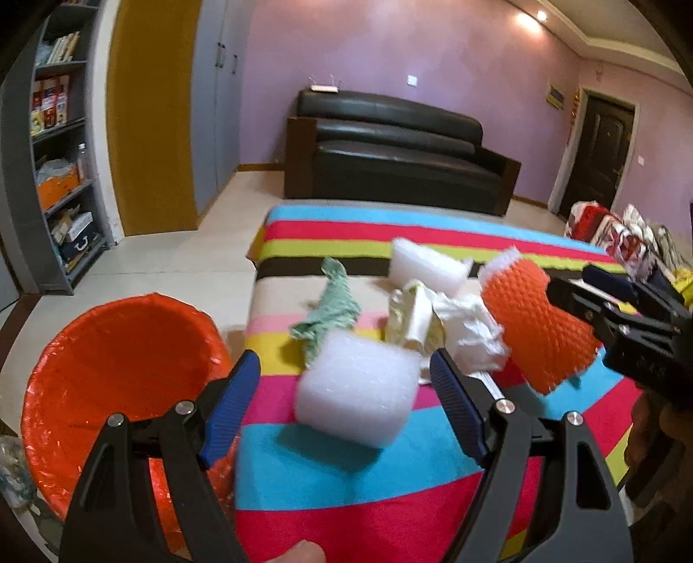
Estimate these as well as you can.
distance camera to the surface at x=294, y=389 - 8 in
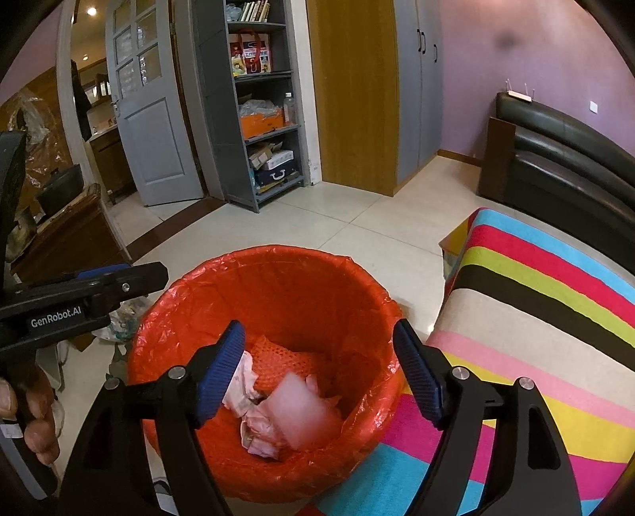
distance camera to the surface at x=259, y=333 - 14 in
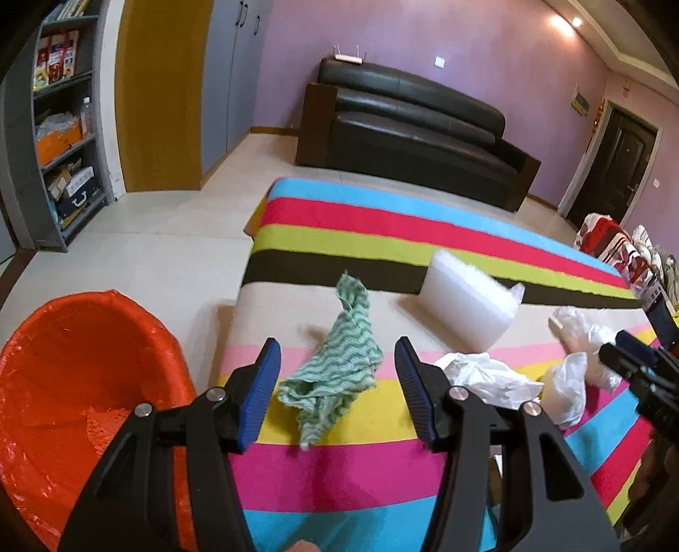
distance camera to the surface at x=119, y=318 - 6 in
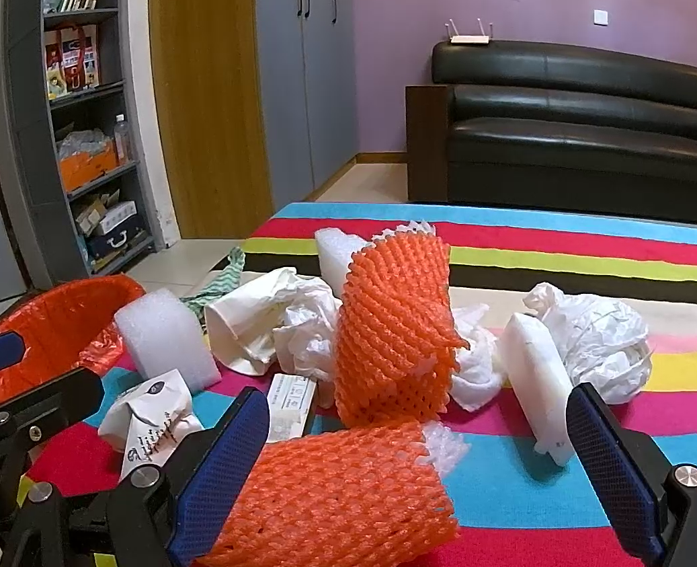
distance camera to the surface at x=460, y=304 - 14 in
